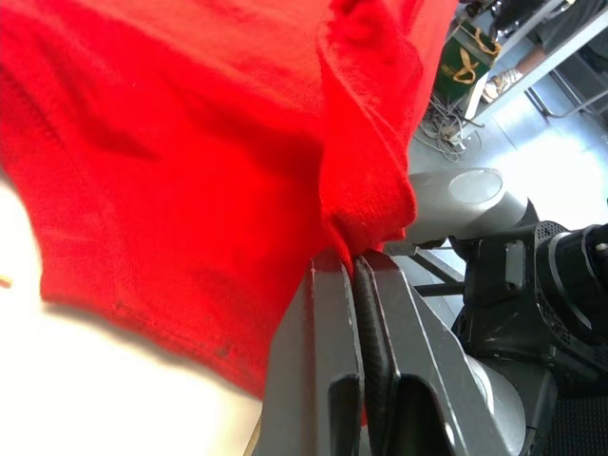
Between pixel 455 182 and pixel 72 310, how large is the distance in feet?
1.22

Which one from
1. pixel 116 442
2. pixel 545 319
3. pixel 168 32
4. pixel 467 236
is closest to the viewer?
pixel 116 442

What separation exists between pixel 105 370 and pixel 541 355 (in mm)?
283

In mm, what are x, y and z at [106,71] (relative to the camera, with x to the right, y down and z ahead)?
(-81, -63, 151)

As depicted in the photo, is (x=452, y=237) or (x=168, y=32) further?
(x=452, y=237)

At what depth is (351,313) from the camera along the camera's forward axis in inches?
2.69

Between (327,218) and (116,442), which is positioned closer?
(327,218)

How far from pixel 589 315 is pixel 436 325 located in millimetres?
269

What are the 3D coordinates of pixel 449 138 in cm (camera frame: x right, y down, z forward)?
(59.9, -36.4, 152.9)

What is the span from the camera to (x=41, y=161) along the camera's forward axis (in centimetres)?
13.8

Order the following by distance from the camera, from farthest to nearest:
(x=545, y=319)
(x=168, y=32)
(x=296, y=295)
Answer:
(x=545, y=319) → (x=168, y=32) → (x=296, y=295)

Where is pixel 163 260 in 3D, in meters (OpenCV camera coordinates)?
(-0.049, 0.012, 0.130)

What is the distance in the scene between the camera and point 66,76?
14.7 cm

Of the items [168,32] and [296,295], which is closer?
[296,295]

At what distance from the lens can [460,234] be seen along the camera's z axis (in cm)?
40.0

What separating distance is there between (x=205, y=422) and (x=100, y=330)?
4.7cm

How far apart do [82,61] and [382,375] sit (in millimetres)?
163

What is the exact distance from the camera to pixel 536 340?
27.1 centimetres

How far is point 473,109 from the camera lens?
1524mm

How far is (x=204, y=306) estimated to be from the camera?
126mm

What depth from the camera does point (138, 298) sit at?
125mm

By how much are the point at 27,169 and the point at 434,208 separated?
0.36 m

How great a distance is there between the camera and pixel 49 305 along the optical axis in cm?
12.3
